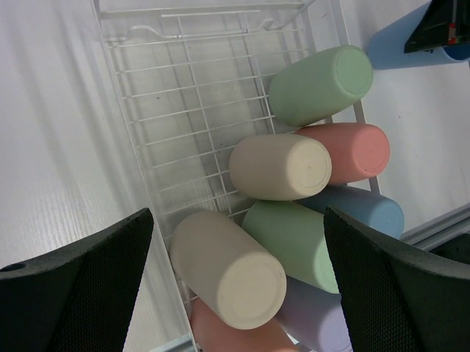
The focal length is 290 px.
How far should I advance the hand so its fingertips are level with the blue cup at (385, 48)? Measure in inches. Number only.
13.2
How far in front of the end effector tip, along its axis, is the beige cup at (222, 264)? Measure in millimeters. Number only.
7
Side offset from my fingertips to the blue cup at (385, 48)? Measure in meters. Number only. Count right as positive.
+0.219
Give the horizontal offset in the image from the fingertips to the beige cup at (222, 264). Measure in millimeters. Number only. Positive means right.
-11
